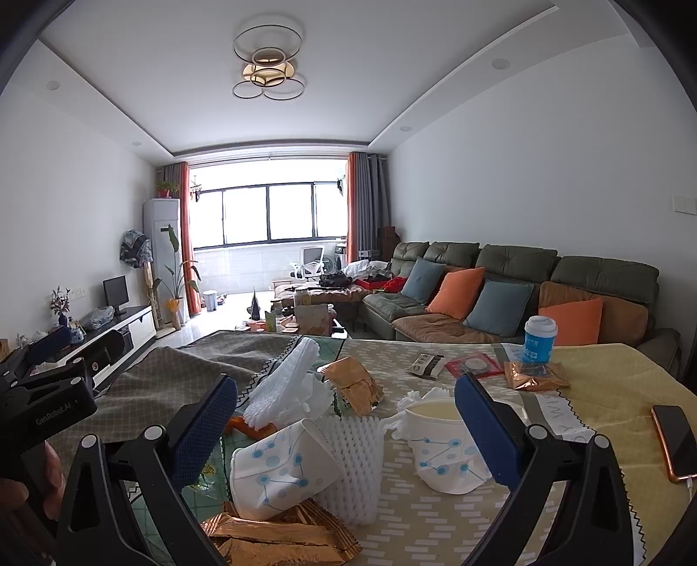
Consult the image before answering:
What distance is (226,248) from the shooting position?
446.1cm

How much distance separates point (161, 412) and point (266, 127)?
3.244 meters

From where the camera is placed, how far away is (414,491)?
16.8 centimetres

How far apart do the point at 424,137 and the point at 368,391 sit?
3.219 m

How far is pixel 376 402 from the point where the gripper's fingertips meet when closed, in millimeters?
160

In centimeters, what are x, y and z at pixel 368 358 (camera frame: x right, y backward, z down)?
(3.8, -41.2, 9.1)

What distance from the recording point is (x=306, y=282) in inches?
133.29

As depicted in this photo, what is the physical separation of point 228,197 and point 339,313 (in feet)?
11.419

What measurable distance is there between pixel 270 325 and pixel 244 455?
1164 mm

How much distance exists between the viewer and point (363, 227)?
12.059 feet

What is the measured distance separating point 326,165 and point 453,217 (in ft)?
8.599

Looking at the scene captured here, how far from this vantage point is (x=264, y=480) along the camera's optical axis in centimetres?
13.6

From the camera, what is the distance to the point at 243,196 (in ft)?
14.631

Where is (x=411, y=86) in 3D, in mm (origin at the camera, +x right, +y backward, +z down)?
(600, -1791, -1929)

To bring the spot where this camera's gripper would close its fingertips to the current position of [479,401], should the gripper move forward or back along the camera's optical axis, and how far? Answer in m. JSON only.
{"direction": "back", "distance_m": 0.044}

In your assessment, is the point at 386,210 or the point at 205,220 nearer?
the point at 386,210

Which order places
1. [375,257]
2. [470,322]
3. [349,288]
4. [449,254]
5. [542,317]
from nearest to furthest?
[542,317], [470,322], [449,254], [349,288], [375,257]

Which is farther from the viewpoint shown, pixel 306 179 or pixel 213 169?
pixel 306 179

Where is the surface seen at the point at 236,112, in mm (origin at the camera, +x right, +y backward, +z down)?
(-1103, -2073, -1913)

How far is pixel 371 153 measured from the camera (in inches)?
138.80

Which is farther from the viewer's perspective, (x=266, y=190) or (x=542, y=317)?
(x=266, y=190)

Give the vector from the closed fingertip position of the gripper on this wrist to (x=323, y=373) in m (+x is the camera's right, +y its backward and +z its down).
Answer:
(-0.024, -0.147, 0.042)

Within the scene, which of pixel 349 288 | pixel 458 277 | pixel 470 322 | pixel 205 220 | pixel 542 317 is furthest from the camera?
pixel 205 220

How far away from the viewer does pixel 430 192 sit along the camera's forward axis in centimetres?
267.9

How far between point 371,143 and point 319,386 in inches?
147.91

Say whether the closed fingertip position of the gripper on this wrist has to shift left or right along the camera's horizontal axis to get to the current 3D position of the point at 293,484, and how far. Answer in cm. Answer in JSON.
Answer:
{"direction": "left", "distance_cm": 3.1}

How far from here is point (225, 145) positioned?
9.337 ft
